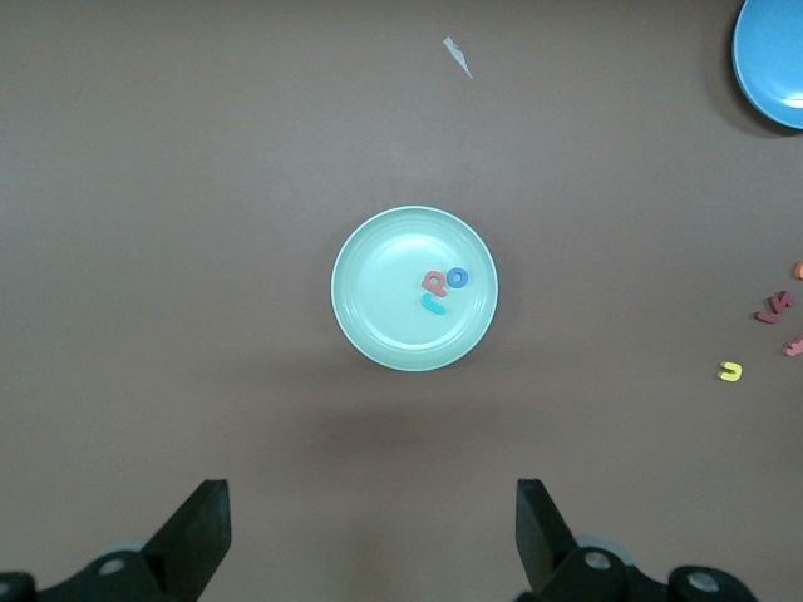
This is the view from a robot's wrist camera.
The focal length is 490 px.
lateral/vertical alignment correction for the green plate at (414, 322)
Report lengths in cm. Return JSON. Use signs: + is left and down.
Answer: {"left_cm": -2.1, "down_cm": -0.3}
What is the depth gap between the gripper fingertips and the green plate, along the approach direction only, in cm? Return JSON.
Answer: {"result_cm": 44.1}
